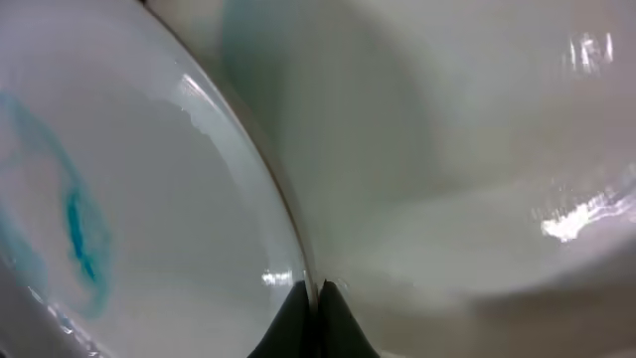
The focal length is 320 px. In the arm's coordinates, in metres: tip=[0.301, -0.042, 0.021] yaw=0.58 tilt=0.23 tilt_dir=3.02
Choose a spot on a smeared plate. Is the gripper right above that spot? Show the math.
Smeared plate: at (120, 199)
Going straight down, the gripper lands at: (329, 246)
Gap right in the picture ≈ -0.084 m
Gap up in the picture ≈ 0.016 m
Picture right, in the arm's axes = (cos(yaw), sin(yaw)) = (cos(0.58), sin(0.58)) = (0.836, 0.548)
Picture up, in the arm's axes = (-sin(yaw), cos(yaw)) = (-0.548, 0.836)
Move = gap right × picture right + gap up × picture up = -0.084 × (0.836, 0.548) + 0.016 × (-0.548, 0.836) = (-0.079, -0.033) m
New position = tip + move = (0.301, -0.042) + (-0.079, -0.033) = (0.222, -0.075) m
Distance to move = √((-0.079)² + (-0.033)²) = 0.086 m
Lined up (within 0.02 m)? 0.086 ≥ 0.02, so no
